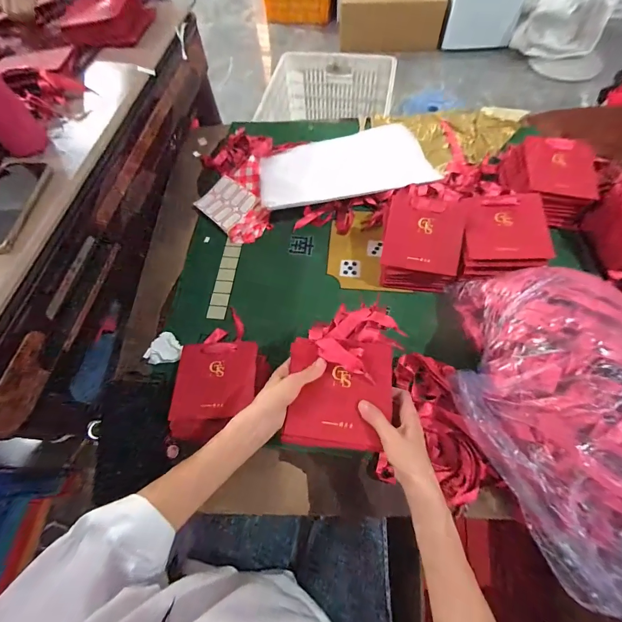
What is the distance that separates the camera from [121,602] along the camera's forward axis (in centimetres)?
29.4

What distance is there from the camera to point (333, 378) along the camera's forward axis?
18.30 inches

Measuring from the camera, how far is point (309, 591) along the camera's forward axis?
504mm

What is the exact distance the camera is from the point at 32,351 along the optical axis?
1.477 ft

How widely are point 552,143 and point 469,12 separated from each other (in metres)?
1.62

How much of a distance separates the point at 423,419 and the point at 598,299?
307 millimetres

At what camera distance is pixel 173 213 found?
866 millimetres

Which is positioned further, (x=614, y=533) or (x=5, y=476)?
(x=5, y=476)

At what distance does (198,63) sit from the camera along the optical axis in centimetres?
79.0

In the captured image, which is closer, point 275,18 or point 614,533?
point 614,533

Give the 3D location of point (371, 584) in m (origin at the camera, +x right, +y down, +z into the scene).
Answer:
(0.091, 0.414, 0.489)

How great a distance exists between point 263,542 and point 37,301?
51.7 centimetres

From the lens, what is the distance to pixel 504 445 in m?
0.42

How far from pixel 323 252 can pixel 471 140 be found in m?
0.51

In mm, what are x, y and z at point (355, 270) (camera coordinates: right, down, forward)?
(97, -89, 705)

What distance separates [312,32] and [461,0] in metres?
0.88

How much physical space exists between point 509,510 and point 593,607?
12.2 centimetres

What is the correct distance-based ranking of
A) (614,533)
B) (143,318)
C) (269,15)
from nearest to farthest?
(614,533) → (143,318) → (269,15)

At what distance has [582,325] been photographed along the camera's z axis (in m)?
0.43

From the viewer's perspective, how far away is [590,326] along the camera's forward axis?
42.6 centimetres

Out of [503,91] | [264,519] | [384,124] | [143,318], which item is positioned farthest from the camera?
[503,91]

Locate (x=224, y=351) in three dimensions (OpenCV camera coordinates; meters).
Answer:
(-0.159, 0.075, 0.592)

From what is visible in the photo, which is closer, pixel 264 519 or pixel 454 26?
pixel 264 519
